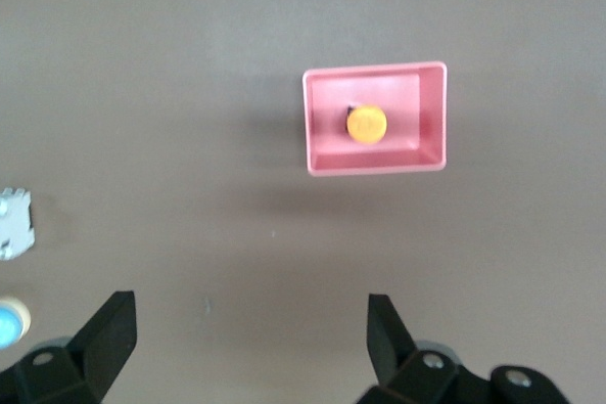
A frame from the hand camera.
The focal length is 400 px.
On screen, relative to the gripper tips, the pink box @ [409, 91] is higher.
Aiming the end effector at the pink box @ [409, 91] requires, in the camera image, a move up.
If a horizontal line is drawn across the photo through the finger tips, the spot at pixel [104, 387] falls below it.
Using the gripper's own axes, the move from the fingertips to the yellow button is 9.8 cm to the right, 7.2 cm up and 24.2 cm forward.
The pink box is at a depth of 46.6 cm.
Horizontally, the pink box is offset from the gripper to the right.
